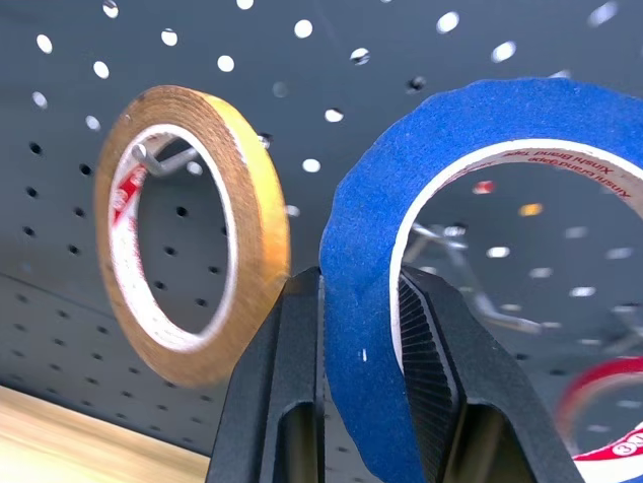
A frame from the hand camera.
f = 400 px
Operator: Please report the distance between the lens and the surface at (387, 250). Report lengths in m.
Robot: 0.094 metres
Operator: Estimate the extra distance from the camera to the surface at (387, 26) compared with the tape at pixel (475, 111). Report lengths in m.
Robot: 0.042 metres
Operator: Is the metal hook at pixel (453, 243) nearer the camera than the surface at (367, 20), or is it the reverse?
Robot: The surface at (367, 20)
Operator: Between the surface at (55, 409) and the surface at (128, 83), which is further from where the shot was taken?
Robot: The surface at (55, 409)
